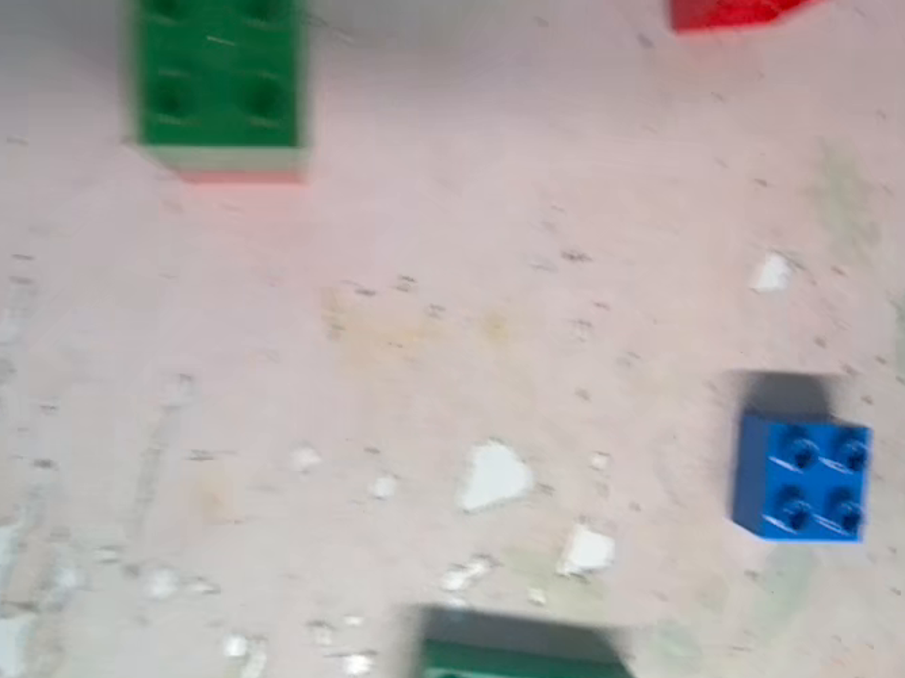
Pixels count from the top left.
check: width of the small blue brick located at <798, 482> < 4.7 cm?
Yes.
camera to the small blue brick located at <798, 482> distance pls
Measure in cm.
I'd estimate 25.5 cm.
